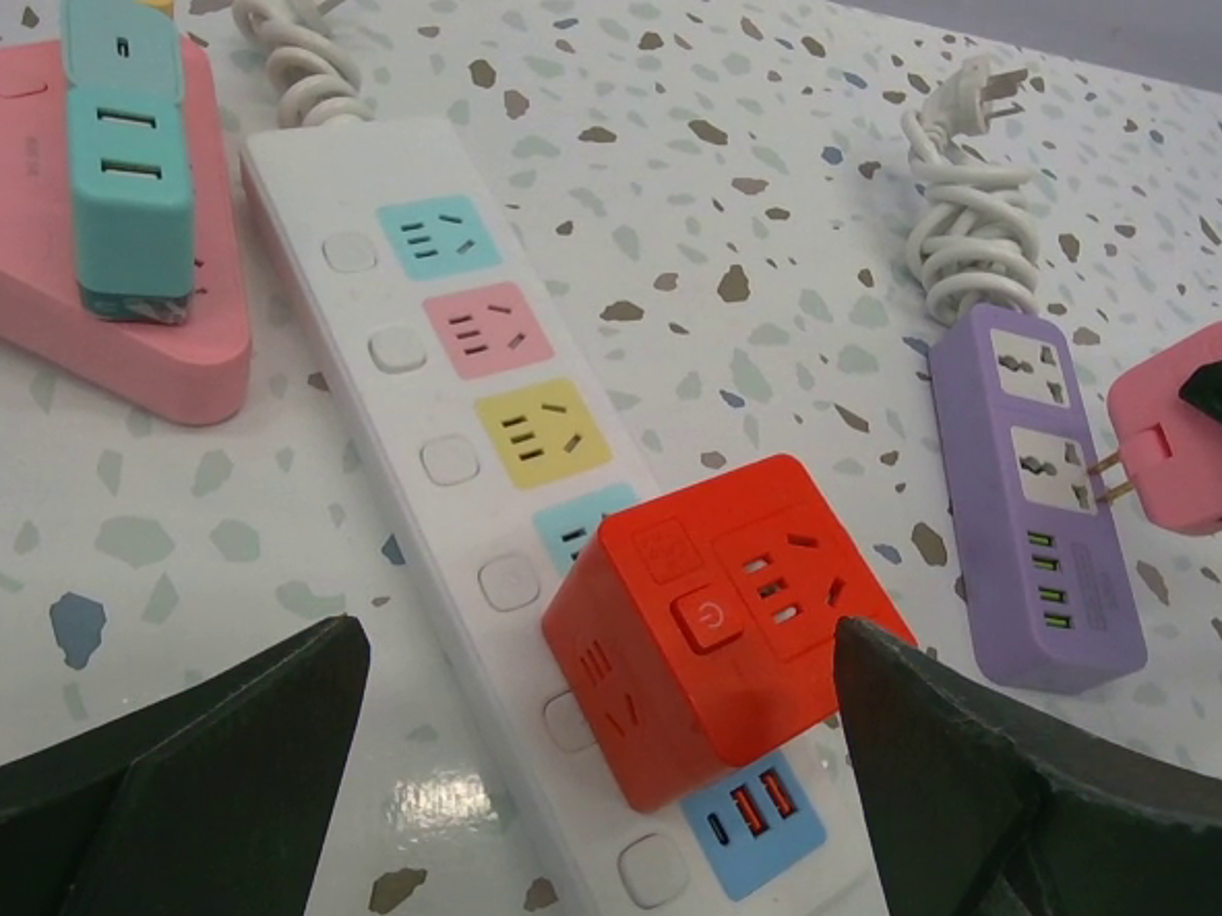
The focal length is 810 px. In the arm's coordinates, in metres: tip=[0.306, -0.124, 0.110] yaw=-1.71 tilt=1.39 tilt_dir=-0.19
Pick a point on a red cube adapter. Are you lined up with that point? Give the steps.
Red cube adapter: pixel (691, 621)
Going straight down, the gripper lands at: (533, 735)
Offset right in the image ≈ 0.022 m
Offset up in the image ≈ 0.009 m
Image right, in the arm's axes = (cos(yaw), sin(yaw)) = (cos(-1.71), sin(-1.71)) = (-0.139, -0.990)
Image up, in the arm's axes = (-sin(yaw), cos(yaw)) = (0.990, -0.139)
Move = offset right × image right + offset up × image up = 0.022 × (-0.139, -0.990) + 0.009 × (0.990, -0.139) = (0.006, -0.023) m
Goal = tip + move = (0.306, -0.124) + (0.006, -0.023) = (0.312, -0.147) m
Length of the move = √(0.006² + (-0.023)²) = 0.024 m
Lined up (within 0.02 m)? 0.024 ≥ 0.02, so no
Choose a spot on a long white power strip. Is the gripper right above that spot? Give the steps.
Long white power strip: pixel (474, 404)
Going straight down, the gripper lands at: (533, 735)
Offset right in the image ≈ -0.025 m
Offset up in the image ≈ 0.099 m
Image right, in the arm's axes = (cos(yaw), sin(yaw)) = (cos(-1.71), sin(-1.71)) = (-0.139, -0.990)
Image up, in the arm's axes = (-sin(yaw), cos(yaw)) = (0.990, -0.139)
Move = offset right × image right + offset up × image up = -0.025 × (-0.139, -0.990) + 0.099 × (0.990, -0.139) = (0.101, 0.011) m
Goal = tip + move = (0.306, -0.124) + (0.101, 0.011) = (0.407, -0.113) m
Length of the move = √(0.101² + 0.011²) = 0.102 m
Lined up (within 0.02 m)? 0.102 ≥ 0.02, so no
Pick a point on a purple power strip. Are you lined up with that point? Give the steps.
Purple power strip: pixel (1053, 619)
Going straight down, the gripper lands at: (533, 735)
Offset right in the image ≈ 0.178 m
Offset up in the image ≈ 0.053 m
Image right, in the arm's axes = (cos(yaw), sin(yaw)) = (cos(-1.71), sin(-1.71)) = (-0.139, -0.990)
Image up, in the arm's axes = (-sin(yaw), cos(yaw)) = (0.990, -0.139)
Move = offset right × image right + offset up × image up = 0.178 × (-0.139, -0.990) + 0.053 × (0.990, -0.139) = (0.028, -0.184) m
Goal = tip + move = (0.306, -0.124) + (0.028, -0.184) = (0.334, -0.308) m
Length of the move = √(0.028² + (-0.184)²) = 0.186 m
Lined up (within 0.02 m)? 0.186 ≥ 0.02, so no
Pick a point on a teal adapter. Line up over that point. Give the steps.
Teal adapter: pixel (129, 174)
Going straight down, the gripper lands at: (533, 735)
Offset right in the image ≈ -0.116 m
Offset up in the image ≈ 0.114 m
Image right, in the arm's axes = (cos(yaw), sin(yaw)) = (cos(-1.71), sin(-1.71)) = (-0.139, -0.990)
Image up, in the arm's axes = (-sin(yaw), cos(yaw)) = (0.990, -0.139)
Move = offset right × image right + offset up × image up = -0.116 × (-0.139, -0.990) + 0.114 × (0.990, -0.139) = (0.129, 0.099) m
Goal = tip + move = (0.306, -0.124) + (0.129, 0.099) = (0.435, -0.025) m
Length of the move = √(0.129² + 0.099²) = 0.163 m
Lined up to begin with (within 0.02 m)? 0.163 ≥ 0.02, so no
